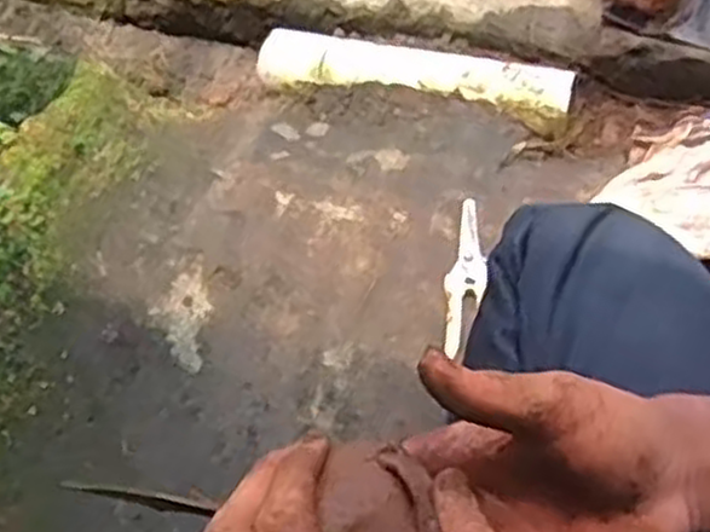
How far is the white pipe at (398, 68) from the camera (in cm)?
113.1
